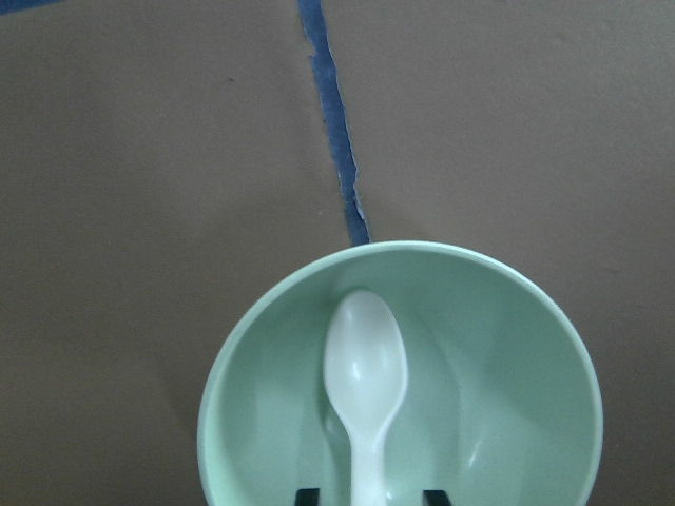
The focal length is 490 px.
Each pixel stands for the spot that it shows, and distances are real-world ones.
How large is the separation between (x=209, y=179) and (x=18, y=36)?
0.093 metres

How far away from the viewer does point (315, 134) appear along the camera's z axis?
0.204m

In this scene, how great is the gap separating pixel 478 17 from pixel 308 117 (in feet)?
0.266

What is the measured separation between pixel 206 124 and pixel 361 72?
67mm

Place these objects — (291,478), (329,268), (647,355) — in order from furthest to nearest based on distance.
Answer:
(647,355) → (291,478) → (329,268)

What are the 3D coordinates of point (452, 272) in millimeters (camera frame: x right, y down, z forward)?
(39, 6, 168)

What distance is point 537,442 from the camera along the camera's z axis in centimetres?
18.4

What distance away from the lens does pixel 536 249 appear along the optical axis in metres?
0.214

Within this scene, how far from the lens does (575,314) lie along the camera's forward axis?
21.8 cm

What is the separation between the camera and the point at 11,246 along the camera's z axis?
0.665 ft

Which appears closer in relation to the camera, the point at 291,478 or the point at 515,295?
the point at 515,295

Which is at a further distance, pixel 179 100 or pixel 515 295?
pixel 179 100

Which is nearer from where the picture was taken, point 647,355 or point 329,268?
point 329,268

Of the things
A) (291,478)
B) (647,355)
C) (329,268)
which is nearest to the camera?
(329,268)

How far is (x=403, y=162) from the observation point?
8.15 inches

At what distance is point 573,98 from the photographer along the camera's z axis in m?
0.207

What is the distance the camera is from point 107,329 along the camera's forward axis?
209mm

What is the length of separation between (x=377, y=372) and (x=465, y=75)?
0.416 feet

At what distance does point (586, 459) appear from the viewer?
6.52 inches

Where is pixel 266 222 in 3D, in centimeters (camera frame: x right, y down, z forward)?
(-3.0, -1.4, 20.7)

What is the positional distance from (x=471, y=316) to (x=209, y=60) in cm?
14.6

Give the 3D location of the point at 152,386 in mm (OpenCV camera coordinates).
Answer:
(-80, 56, 212)

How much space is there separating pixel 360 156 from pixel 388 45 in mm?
46
